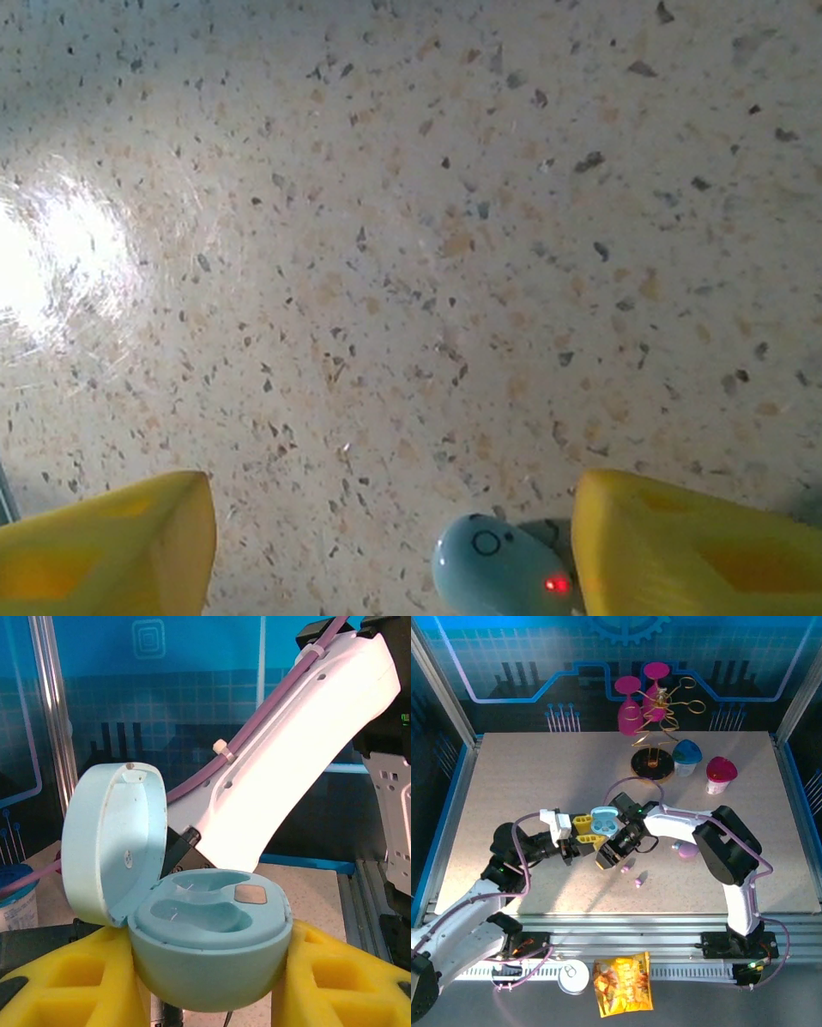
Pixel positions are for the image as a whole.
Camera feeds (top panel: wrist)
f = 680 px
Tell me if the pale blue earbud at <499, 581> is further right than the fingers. yep
